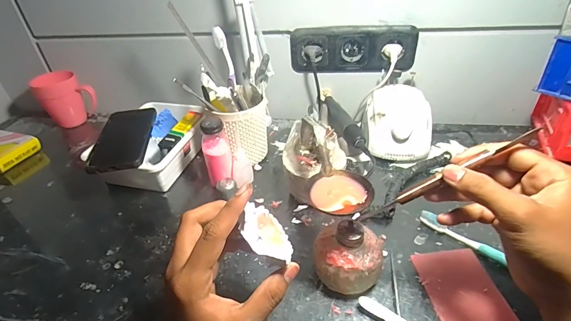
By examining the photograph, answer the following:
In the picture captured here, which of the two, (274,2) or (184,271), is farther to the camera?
(274,2)

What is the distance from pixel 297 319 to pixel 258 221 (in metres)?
0.120

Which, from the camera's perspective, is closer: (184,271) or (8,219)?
(184,271)

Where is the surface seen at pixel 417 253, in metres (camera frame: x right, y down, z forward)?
(0.160, 0.112, 0.403)

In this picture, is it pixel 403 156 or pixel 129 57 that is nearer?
pixel 403 156

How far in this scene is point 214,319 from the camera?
26.2 cm

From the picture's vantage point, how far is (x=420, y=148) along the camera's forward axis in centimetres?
52.3

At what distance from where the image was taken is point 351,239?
13.55 inches

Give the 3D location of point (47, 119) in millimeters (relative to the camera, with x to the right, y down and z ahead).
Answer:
(-505, -88, 709)

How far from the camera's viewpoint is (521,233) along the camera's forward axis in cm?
24.3

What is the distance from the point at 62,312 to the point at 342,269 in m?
0.313

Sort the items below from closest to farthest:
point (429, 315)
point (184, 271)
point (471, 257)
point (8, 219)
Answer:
1. point (184, 271)
2. point (429, 315)
3. point (471, 257)
4. point (8, 219)

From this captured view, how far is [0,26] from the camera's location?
0.805m

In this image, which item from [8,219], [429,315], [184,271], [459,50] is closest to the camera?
[184,271]

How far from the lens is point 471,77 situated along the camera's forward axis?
608mm

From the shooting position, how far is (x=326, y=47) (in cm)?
60.1

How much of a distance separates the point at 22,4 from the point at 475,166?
816mm

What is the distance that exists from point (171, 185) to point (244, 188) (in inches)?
10.96

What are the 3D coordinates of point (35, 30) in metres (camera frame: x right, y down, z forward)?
(-0.495, -0.257, 0.662)

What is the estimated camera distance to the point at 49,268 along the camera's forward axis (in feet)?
1.362

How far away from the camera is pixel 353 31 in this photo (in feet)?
1.892

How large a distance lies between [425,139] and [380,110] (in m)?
0.083

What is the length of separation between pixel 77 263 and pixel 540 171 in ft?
1.652
